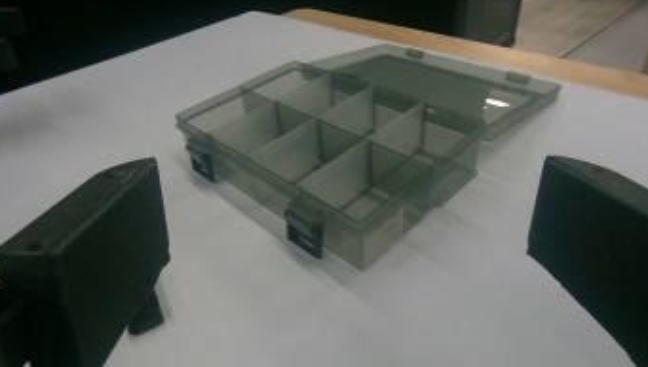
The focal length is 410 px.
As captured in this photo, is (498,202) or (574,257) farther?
(498,202)

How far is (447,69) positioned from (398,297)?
274mm

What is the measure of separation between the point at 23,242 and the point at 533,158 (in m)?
0.32

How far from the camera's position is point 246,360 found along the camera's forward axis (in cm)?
20.2

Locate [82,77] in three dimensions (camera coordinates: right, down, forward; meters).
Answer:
(-0.309, -0.136, 0.522)

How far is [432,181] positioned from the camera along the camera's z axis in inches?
9.85

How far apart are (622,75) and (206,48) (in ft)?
1.63

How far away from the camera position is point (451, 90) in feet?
1.29

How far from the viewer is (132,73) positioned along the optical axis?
1.688 ft

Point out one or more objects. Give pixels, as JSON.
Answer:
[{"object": "box", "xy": [344, 147]}]

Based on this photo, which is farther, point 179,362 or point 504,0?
point 504,0

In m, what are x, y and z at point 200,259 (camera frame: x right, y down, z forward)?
(-0.077, 0.048, 0.257)

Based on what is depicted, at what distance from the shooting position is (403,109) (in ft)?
1.06

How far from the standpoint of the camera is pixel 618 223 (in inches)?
2.94

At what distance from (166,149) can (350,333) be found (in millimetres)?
245

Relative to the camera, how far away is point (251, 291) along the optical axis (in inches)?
9.23

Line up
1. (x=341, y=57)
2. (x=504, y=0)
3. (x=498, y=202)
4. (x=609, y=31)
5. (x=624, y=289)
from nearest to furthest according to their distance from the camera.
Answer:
(x=624, y=289), (x=498, y=202), (x=341, y=57), (x=504, y=0), (x=609, y=31)

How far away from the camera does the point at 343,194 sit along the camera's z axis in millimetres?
274
